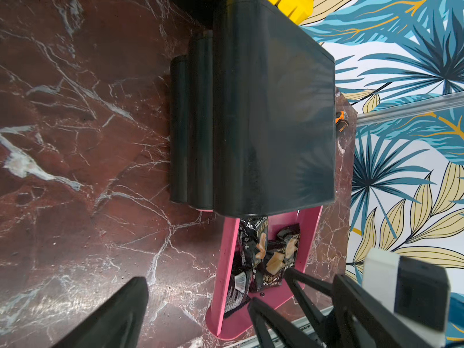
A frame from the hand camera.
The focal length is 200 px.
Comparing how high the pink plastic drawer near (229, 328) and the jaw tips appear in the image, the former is lower.
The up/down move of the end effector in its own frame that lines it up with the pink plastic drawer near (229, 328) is 7 inches down.
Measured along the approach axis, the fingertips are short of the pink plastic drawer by 3 inches.
